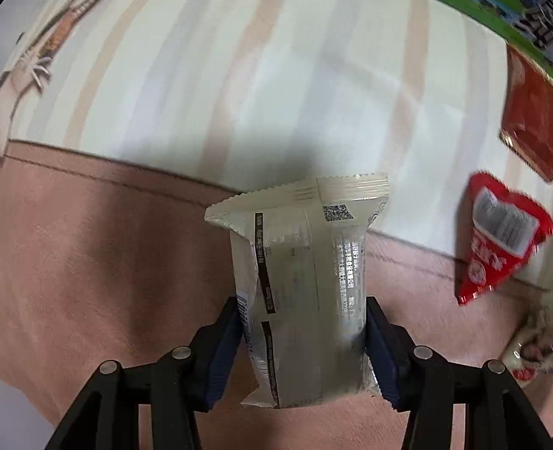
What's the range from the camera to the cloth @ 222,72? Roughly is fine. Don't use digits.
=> Eleven centimetres
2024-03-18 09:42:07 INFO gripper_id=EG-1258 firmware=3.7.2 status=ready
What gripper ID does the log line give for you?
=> EG-1258
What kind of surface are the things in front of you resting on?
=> A striped and reddish-brown cloth
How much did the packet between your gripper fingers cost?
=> I can't tell its price from the photo.
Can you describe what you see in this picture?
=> A pale, shiny sealed packet lies between my two black gripper fingers on a striped and reddish-brown fabric-like surface, with a few other items, including a red one, along the right side.
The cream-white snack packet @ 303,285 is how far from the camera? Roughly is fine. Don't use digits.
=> Nine centimetres
